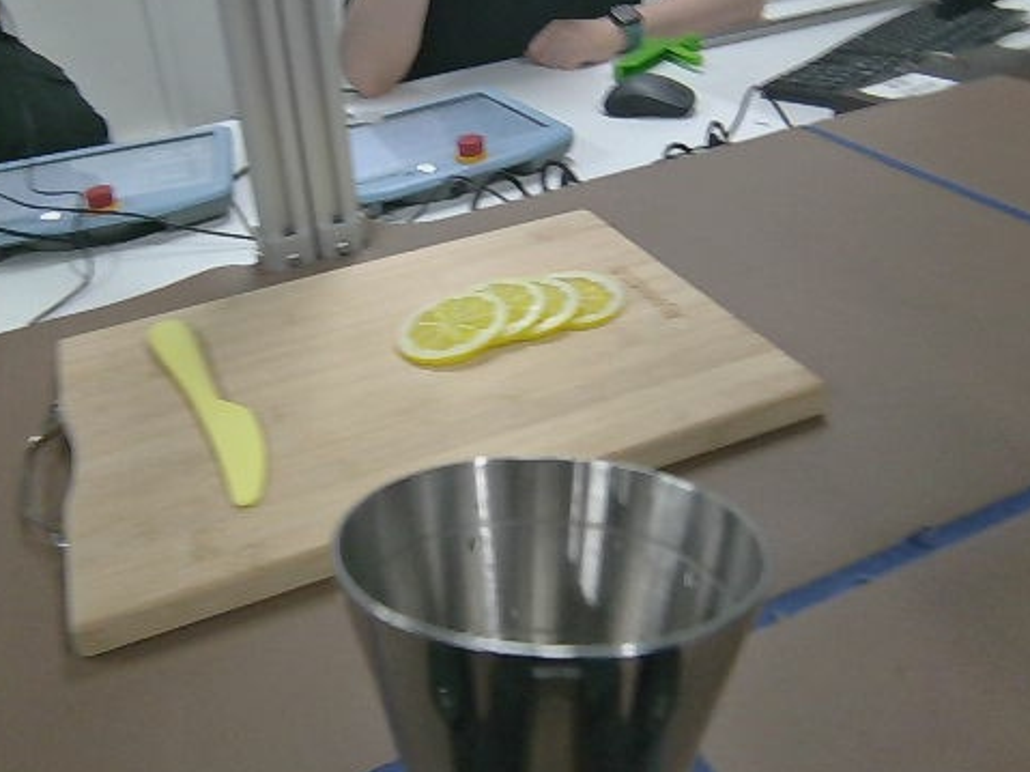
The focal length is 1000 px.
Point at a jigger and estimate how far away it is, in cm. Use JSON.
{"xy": [551, 611], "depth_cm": 14.3}
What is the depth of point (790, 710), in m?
0.324
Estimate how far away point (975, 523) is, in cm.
38.8
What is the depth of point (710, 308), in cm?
49.8
